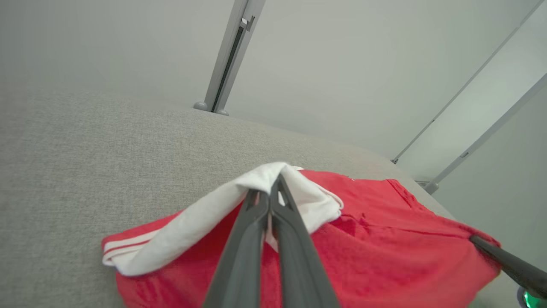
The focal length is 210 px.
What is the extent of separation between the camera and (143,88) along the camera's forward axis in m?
0.541

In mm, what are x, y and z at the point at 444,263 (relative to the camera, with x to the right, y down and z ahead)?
(177, 104, 207)

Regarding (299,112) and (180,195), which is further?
(299,112)

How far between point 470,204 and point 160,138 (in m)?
1.268

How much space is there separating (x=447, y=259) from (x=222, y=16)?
62.6 cm

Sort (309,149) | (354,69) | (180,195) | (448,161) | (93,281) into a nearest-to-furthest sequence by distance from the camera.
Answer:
(93,281) → (180,195) → (309,149) → (354,69) → (448,161)

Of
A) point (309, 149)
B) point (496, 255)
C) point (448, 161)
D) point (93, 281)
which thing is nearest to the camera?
point (93, 281)

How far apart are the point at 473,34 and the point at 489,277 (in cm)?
99.8

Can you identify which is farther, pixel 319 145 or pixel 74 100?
pixel 319 145

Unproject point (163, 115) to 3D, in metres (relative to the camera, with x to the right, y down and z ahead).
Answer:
(-0.144, -0.063, 0.268)

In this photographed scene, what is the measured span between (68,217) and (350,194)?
27.2 centimetres

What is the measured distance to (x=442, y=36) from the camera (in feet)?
2.390

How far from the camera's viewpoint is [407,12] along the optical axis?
63.0 cm

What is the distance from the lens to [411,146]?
115.0 cm

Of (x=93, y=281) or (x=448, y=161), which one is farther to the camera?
(x=448, y=161)

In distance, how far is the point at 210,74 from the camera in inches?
22.83

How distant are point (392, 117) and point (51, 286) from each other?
1.109 meters

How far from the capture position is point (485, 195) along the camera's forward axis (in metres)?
0.881

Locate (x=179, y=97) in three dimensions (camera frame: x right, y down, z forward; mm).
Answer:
(-272, -189, 593)

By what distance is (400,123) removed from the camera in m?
0.994

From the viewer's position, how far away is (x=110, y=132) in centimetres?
19.7

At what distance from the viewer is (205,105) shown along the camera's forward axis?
633 mm

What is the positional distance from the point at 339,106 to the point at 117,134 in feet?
2.456
